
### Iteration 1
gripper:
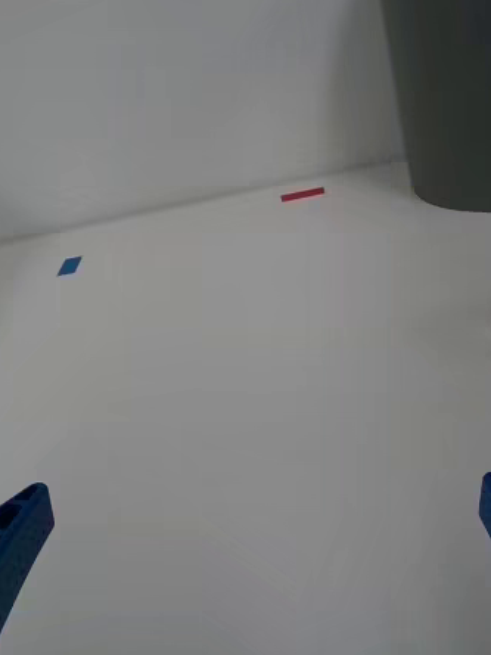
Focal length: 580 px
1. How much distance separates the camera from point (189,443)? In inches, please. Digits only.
12.9
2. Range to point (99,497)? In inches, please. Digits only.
12.0
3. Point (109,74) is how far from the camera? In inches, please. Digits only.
22.9
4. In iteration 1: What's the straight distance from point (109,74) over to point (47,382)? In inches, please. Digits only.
13.2

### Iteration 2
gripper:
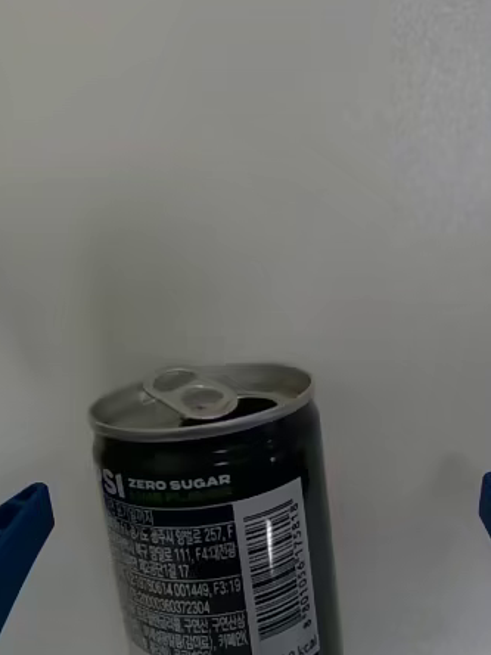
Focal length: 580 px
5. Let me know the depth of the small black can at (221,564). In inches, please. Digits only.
4.6

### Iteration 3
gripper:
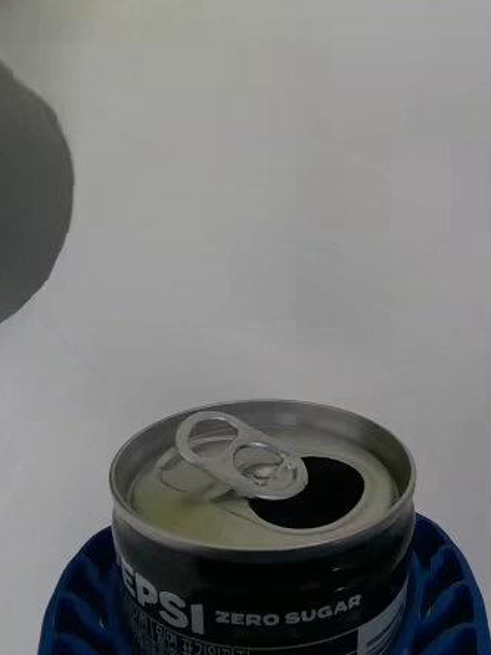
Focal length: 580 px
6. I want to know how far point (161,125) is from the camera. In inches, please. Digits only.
12.1

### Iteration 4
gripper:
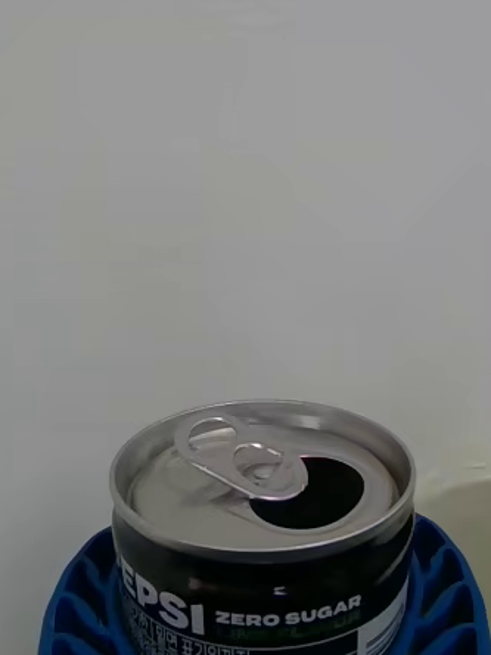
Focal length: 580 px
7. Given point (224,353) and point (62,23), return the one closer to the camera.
point (62,23)
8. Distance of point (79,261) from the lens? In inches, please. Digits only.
8.0
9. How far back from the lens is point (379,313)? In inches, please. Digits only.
11.8
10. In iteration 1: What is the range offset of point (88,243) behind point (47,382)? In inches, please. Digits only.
8.1
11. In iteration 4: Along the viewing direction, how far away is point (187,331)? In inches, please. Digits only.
9.3
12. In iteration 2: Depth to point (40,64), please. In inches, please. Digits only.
6.1
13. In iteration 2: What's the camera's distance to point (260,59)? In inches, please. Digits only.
5.8
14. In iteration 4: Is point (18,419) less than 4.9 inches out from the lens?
no
